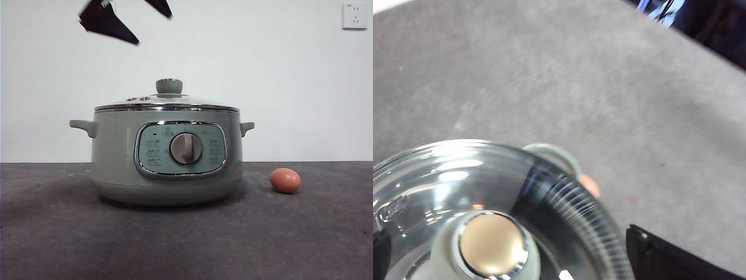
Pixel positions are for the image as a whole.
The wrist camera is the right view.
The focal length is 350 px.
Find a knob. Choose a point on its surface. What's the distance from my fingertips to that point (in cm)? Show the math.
Where the fingertips would meet: pixel (508, 238), depth ≈ 13.3 cm
Knob: pixel (492, 248), depth ≈ 20.9 cm
Forward = object depth - fingertip depth = 20.9 - 13.3 = 7.6 cm
Right of the fingertips ≈ -1.0 cm
Down from the fingertips ≈ 2.2 cm
Distance = √(forward² + right² + down²) = √(7.6² + (-1.0)² + 2.2²) = 8.0 cm
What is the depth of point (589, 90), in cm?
60.3
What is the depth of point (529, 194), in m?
0.338
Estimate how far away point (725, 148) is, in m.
0.581
